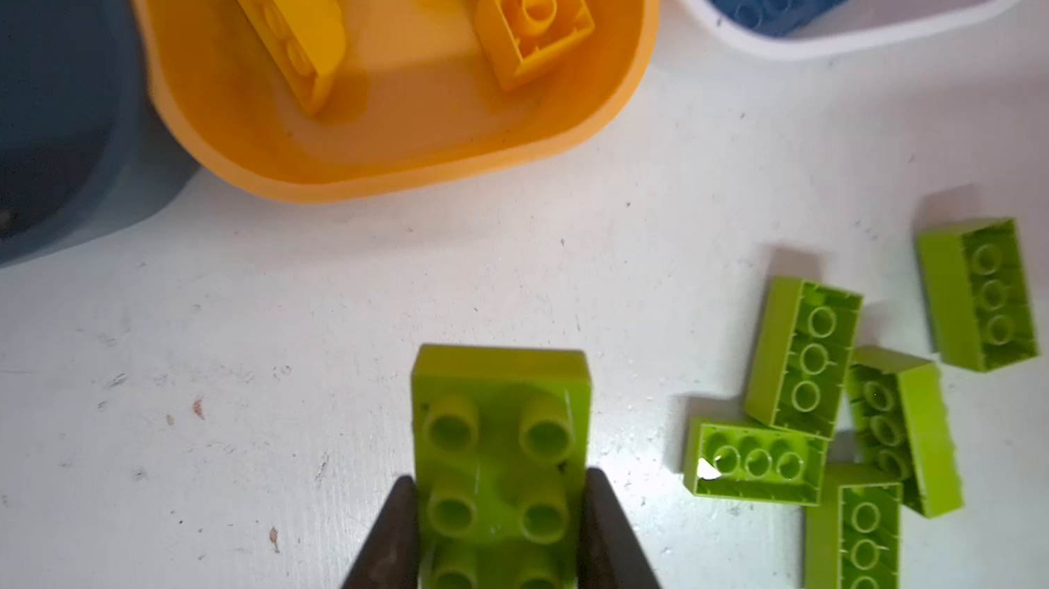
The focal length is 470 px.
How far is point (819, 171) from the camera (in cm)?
23.5
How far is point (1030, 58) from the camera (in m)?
0.247
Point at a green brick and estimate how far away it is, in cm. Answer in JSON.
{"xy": [798, 367], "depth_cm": 21.5}
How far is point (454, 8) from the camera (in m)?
0.212
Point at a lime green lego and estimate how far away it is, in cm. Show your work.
Pixel: (971, 259)
Endpoints: (963, 221), (992, 369)
Apparent size = sqrt((992 - 963)**2 + (369 - 221)**2) = 151 px
Physical size ~ 6.7 cm
Distance from the camera = focal length * physical size / apparent size = 470 * 6.7 / 151 = 20.9 cm
